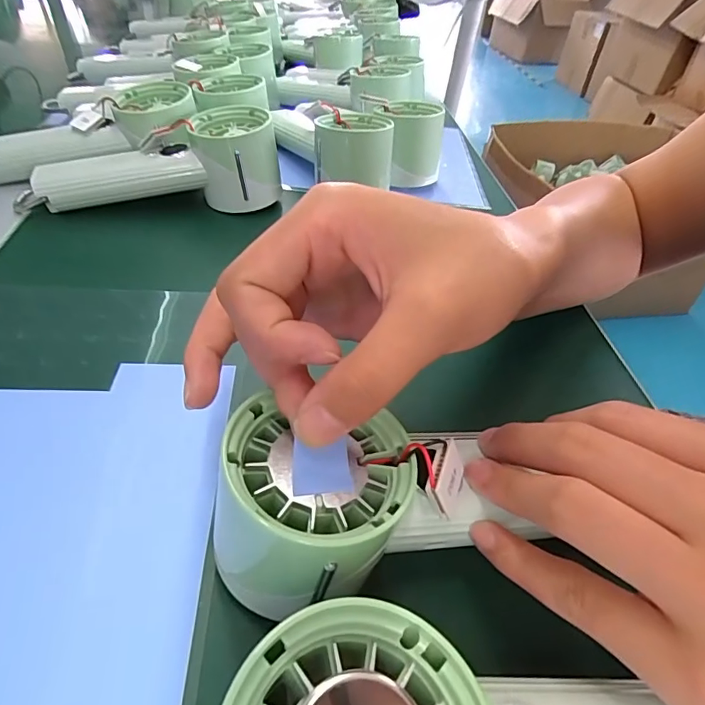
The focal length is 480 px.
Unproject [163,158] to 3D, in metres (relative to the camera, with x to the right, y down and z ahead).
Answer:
(-0.139, -0.143, 0.349)

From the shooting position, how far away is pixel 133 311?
0.946 ft

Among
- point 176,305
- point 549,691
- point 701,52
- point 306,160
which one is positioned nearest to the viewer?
point 549,691

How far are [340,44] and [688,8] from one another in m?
2.129

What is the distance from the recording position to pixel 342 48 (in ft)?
2.109

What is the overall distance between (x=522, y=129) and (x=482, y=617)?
1630mm

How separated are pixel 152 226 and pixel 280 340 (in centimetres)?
26.6

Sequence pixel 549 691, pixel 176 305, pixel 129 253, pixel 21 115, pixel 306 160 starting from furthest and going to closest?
pixel 21 115
pixel 306 160
pixel 129 253
pixel 176 305
pixel 549 691

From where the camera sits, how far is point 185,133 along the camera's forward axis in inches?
13.99

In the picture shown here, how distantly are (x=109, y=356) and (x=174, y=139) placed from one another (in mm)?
192

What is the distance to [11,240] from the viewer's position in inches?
12.85

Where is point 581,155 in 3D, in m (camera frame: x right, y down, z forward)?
(0.785, -0.675, 1.629)

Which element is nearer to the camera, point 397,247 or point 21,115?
point 397,247

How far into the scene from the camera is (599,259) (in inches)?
10.62

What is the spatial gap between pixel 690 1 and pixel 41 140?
2.599 meters

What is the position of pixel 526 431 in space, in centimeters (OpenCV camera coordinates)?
(6.0, 2.8, 16.5)

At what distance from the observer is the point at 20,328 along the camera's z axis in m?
0.266

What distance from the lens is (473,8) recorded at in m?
0.970

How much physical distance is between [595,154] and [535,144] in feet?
0.822

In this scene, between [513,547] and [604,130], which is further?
[604,130]

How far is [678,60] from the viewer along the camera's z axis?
2.055 meters

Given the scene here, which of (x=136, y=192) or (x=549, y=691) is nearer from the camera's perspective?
(x=549, y=691)

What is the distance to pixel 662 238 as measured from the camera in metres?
0.302
